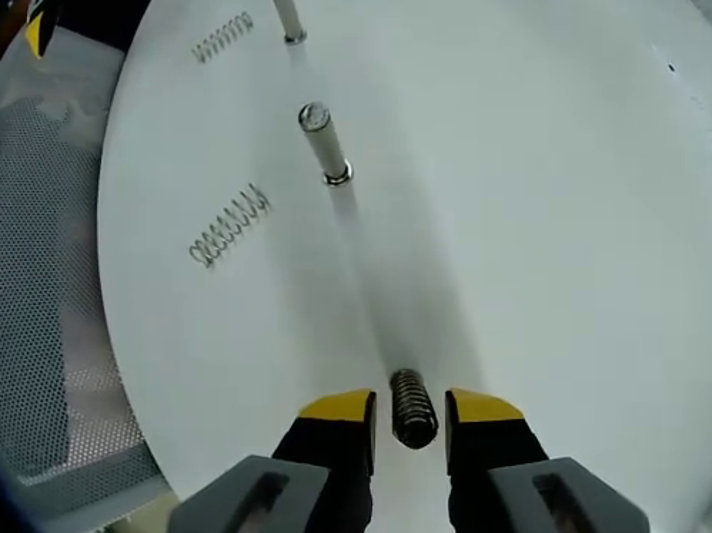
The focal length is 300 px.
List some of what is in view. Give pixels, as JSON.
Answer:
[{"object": "mesh chair", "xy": [32, 281]}]

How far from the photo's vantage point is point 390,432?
0.14 m

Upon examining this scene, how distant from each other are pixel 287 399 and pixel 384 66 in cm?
20.0

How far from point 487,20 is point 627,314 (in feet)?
0.76

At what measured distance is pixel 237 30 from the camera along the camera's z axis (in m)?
0.18

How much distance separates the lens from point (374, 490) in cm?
13.5

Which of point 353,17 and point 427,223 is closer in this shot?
point 427,223

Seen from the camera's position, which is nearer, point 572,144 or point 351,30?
point 572,144

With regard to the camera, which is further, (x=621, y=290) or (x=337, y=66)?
(x=337, y=66)

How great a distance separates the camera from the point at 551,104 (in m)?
0.15

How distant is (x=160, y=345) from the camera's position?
0.16 meters

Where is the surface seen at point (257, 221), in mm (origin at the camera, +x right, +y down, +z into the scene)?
(-53, -24, 156)

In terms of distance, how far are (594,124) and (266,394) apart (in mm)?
265

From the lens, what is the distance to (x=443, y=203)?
0.479ft

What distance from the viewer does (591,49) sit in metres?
0.15

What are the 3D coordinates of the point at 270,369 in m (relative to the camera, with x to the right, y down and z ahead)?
(-0.046, 0.053, 0.147)

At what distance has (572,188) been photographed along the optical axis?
13.9 centimetres

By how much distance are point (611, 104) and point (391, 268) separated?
209mm
